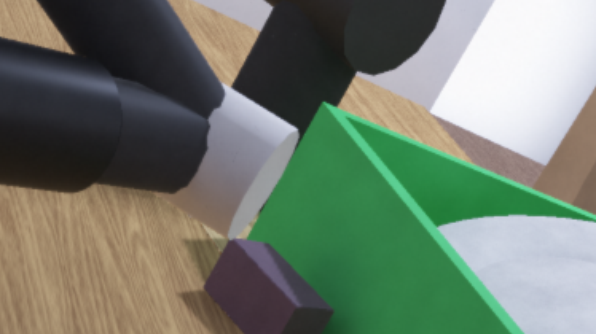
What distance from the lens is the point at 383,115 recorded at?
5.105 ft

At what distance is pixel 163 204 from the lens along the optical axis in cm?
92.3

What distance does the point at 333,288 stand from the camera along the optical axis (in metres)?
0.81

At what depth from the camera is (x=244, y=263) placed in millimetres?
796

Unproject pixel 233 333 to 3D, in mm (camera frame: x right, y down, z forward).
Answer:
(-40, 104, 785)

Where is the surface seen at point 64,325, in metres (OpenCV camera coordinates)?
(-0.126, 0.086, 0.692)

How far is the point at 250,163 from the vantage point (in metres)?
0.55

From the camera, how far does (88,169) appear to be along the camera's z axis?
507mm

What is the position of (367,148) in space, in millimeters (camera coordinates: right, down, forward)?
(47, -13, 850)

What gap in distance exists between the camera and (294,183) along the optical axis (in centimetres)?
90.4

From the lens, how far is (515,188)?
0.98 m

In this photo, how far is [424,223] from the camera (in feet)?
2.48
